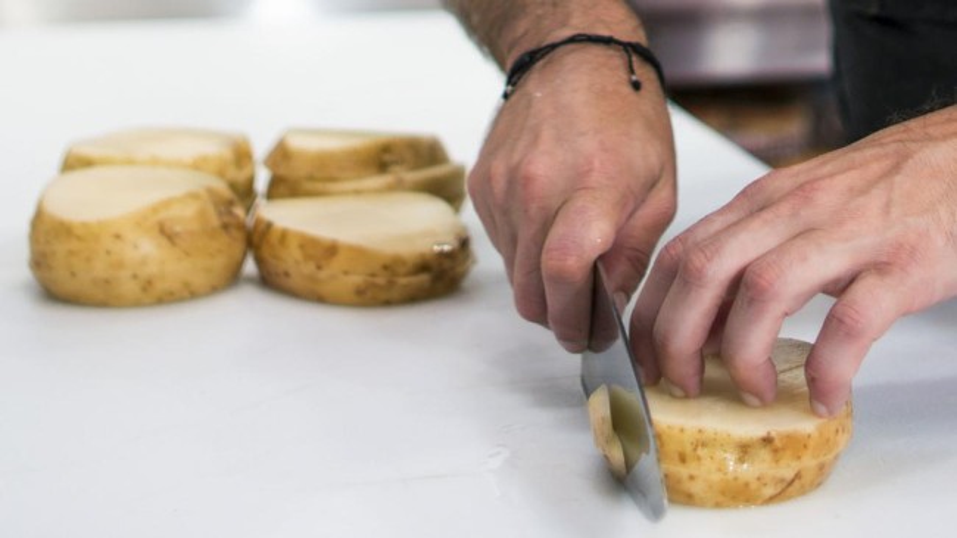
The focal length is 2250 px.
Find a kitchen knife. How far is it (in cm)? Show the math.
Pixel: (629, 394)
Opposite edges: (597, 264), (655, 521)
Size in the image = sqrt((655 - 597)^2 + (521 - 264)^2) = 263 px
True size: about 9.8 cm
Distance = focal length * true size / size in the image = 2250 * 9.8 / 263 = 83.8 cm
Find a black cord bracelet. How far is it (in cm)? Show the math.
Pixel: (574, 39)
Opposite edges: (508, 70), (652, 53)
Size in the image = sqrt((652 - 508)^2 + (70 - 53)^2) = 145 px
True size: about 6.7 cm
Distance = focal length * true size / size in the image = 2250 * 6.7 / 145 = 104.0 cm
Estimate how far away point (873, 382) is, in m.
0.93
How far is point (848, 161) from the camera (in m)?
0.86
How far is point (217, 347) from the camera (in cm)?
100.0
